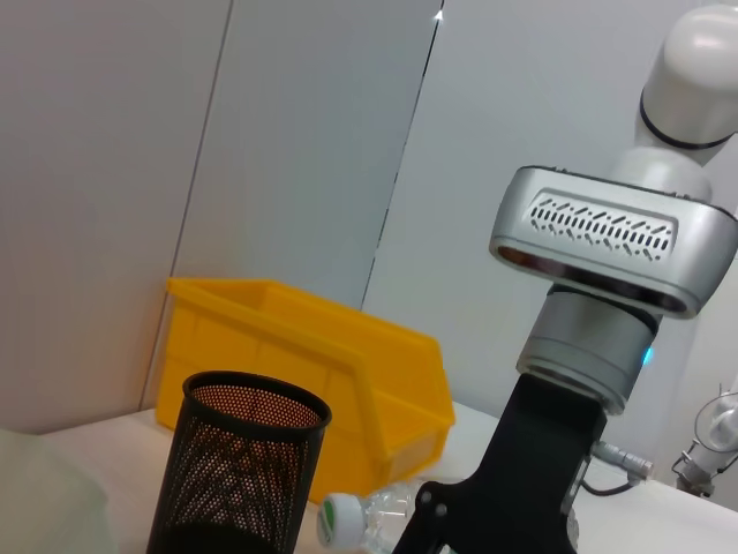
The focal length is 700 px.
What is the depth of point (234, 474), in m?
0.350
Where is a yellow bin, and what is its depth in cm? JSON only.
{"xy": [346, 371], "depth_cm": 48.1}
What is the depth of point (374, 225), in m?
0.920
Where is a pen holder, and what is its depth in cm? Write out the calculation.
Location: (236, 473)
Opposite edges: (168, 456), (309, 488)
Apparent span = sqrt((309 - 168)^2 + (488 - 456)^2) = 145 px
Real span ≈ 7.5 cm
Depth = focal length * real span / apparent span = 700 * 7.5 / 145 = 36.2 cm
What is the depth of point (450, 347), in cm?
91.3
